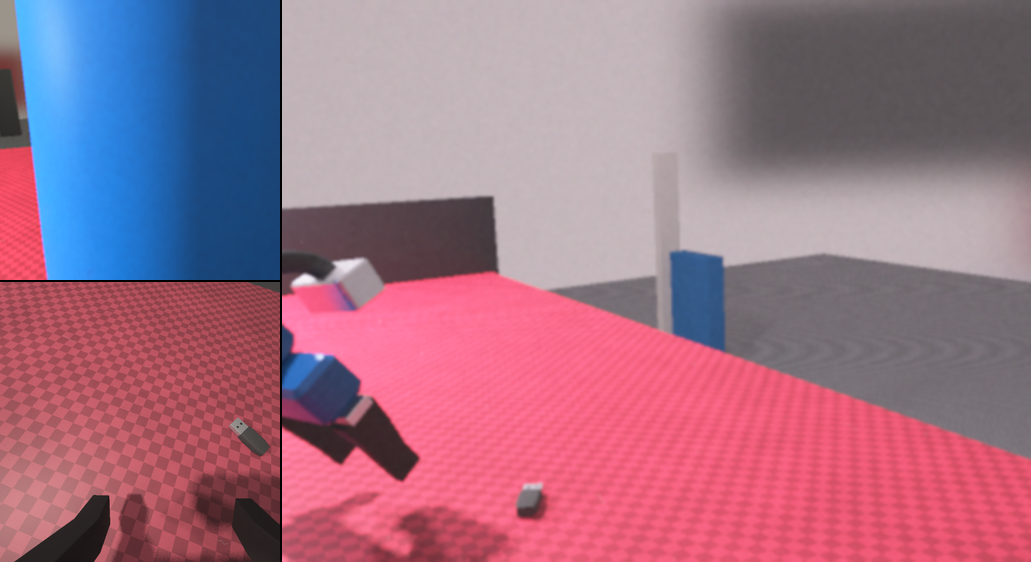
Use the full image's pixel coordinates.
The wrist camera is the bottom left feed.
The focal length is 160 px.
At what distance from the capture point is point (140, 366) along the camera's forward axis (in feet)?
0.549

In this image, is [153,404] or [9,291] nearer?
[153,404]

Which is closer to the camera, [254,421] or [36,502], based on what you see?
[36,502]

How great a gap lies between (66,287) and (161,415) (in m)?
0.218

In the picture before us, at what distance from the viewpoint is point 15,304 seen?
0.656ft

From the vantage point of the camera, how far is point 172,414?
14.4 centimetres

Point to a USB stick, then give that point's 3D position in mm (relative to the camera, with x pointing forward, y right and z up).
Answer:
[249, 437], at (127, 93, -13)

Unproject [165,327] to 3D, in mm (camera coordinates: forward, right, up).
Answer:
(198, 33, 117)

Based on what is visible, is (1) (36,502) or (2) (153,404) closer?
(1) (36,502)

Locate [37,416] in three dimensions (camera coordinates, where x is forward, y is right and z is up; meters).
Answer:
(0.139, -0.080, 0.004)

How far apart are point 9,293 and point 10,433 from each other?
0.186 metres

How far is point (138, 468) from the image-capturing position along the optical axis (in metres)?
0.122

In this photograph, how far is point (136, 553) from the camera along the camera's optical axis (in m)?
0.100

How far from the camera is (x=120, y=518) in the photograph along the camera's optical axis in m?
0.108

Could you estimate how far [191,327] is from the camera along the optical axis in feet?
0.657

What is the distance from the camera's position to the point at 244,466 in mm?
124

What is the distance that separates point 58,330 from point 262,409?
0.751 ft

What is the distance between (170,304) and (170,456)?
21.1 centimetres
